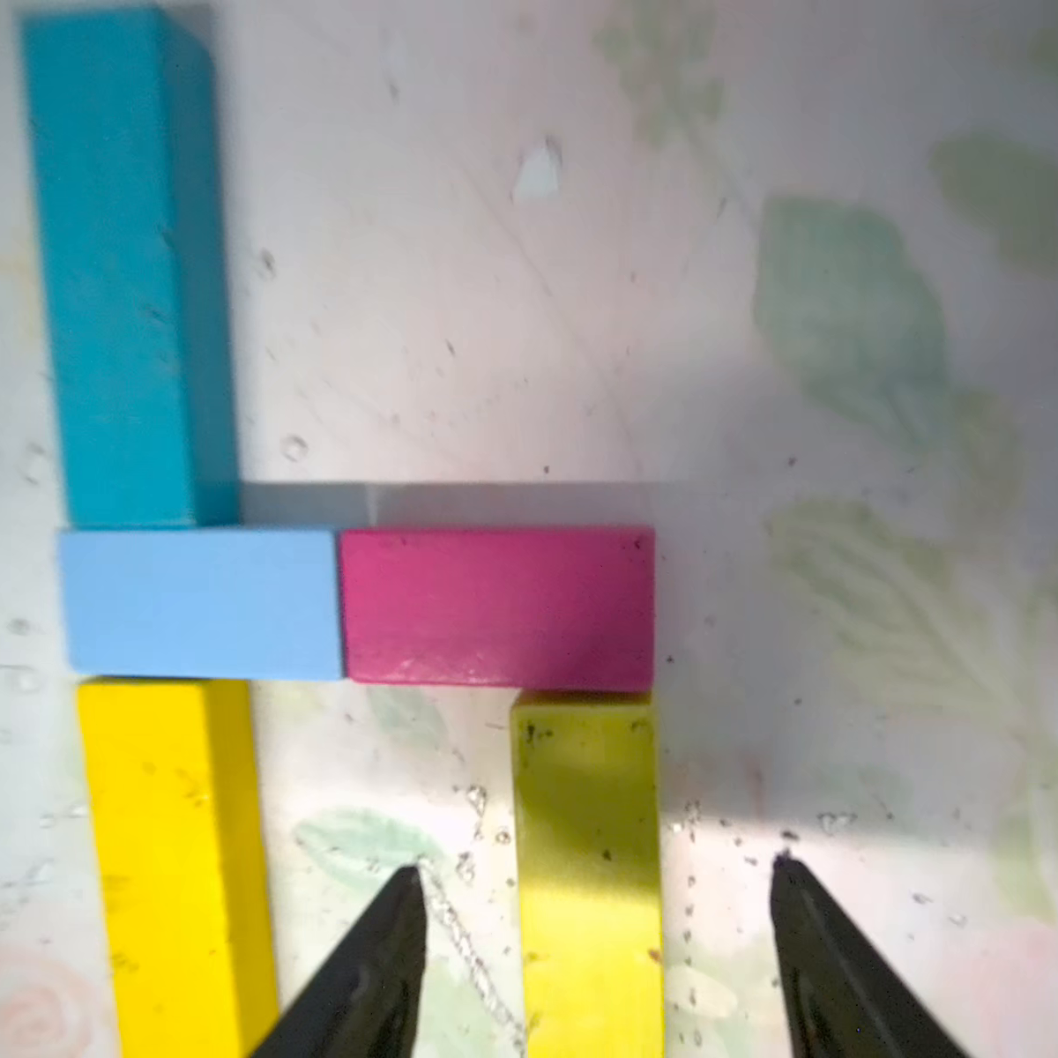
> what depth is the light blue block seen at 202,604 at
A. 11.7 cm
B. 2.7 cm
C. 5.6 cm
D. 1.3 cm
A
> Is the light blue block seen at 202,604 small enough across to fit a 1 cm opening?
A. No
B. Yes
A
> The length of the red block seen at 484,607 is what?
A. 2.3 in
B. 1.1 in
A
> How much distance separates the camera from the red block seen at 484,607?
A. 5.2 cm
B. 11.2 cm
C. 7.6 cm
B
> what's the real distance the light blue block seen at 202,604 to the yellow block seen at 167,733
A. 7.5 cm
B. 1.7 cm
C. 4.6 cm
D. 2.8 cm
D
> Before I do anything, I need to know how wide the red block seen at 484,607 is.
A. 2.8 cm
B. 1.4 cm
A
